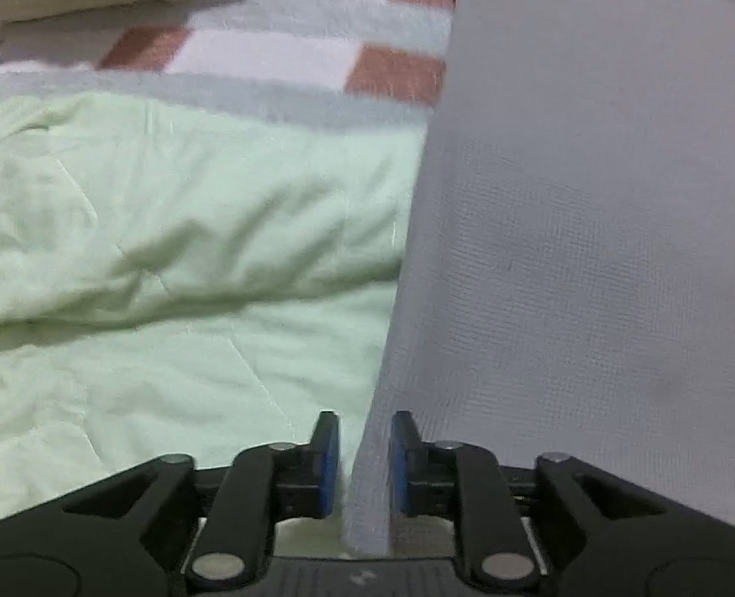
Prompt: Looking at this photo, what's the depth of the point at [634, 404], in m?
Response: That's 0.195 meters.

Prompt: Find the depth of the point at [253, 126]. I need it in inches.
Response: Roughly 10.5 inches.

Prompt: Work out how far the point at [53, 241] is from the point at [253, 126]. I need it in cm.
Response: Just about 12.9 centimeters.

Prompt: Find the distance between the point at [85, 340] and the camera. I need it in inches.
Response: 8.7 inches or so.

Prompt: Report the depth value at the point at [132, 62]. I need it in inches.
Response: Close to 12.1 inches.

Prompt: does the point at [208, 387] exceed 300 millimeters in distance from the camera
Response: no

